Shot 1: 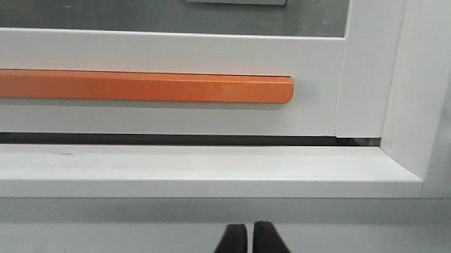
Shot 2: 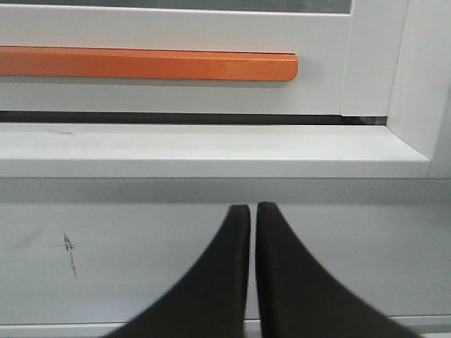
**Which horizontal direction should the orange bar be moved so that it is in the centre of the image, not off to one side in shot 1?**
right

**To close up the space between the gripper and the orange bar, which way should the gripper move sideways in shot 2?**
left

